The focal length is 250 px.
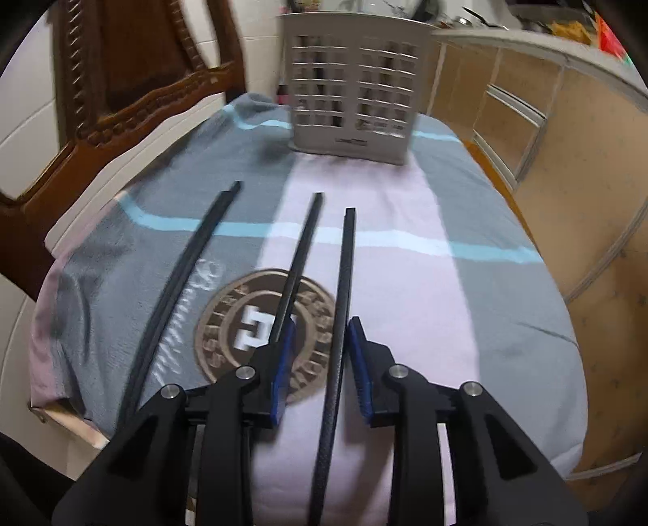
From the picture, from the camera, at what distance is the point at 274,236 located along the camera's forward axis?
171 mm

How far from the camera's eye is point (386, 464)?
0.082m

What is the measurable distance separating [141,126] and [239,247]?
0.520 feet

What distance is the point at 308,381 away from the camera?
4.29 inches

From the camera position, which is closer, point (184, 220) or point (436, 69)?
point (184, 220)

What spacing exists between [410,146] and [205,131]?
0.259m

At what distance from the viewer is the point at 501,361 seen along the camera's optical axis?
0.105 m

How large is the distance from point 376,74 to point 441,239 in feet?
0.522

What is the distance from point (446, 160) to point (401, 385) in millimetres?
265

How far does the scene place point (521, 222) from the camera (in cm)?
20.3

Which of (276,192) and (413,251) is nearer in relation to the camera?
(413,251)

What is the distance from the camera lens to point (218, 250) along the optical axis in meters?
0.163

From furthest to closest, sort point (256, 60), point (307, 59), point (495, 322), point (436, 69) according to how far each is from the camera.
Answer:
1. point (436, 69)
2. point (256, 60)
3. point (307, 59)
4. point (495, 322)

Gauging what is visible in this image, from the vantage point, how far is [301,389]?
10.6cm

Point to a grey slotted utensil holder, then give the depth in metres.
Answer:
(352, 81), 0.185 metres

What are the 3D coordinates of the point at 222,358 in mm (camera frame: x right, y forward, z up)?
(-51, 116, -50)

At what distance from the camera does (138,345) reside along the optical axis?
11.3 centimetres

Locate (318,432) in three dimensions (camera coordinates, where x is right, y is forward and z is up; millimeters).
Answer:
(-1, 93, -76)
